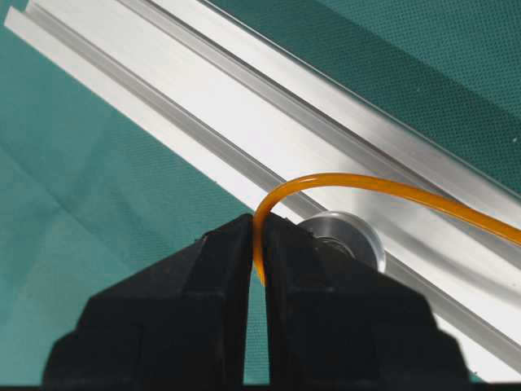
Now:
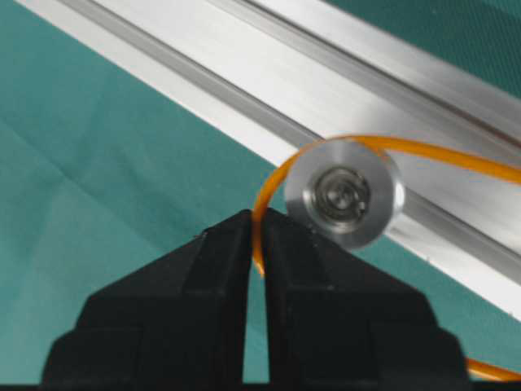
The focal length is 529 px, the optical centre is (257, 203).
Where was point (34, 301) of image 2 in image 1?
[23, 325]
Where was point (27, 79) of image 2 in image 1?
[32, 114]
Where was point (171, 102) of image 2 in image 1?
[166, 146]
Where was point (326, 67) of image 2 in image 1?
[308, 129]
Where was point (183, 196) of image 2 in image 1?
[172, 235]
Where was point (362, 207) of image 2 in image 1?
hidden
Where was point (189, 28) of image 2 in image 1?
[186, 83]
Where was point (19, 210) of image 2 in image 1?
[15, 236]
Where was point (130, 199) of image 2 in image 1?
[122, 234]
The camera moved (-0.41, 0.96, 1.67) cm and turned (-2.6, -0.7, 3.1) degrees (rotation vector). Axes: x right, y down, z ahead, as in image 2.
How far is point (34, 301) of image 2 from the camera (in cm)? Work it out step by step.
Match in image 1: (23, 325)
Lens distortion: small
With the camera's turn undone = (23, 325) rotated by (2.6, 0.7, -3.1) degrees = (39, 311)
Shift in y = 311 - 301 = 10 px
Pixels from centre = 311 - 203 = 108 px
Depth = (focal length * move down - pixels from centre * move ahead) / shift = (529 * 0.96 - 108 * 1.67) / 10 = (507.84 - 180.36) / 10 = 327.48 / 10 = 32.7 cm
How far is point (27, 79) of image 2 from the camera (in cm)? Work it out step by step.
Match in image 1: (32, 114)
Lens distortion: small
With the camera's turn undone = (32, 114) rotated by (2.6, 0.7, -3.1) degrees = (33, 102)
Shift in y = 102 - 79 = 23 px
Pixels from centre = 102 - 203 = -101 px
Depth = (focal length * move down - pixels from centre * move ahead) / shift = (529 * 0.96 - (-101) * 1.67) / 23 = (507.84 - (-168.67)) / 23 = 676.51 / 23 = 29.4 cm
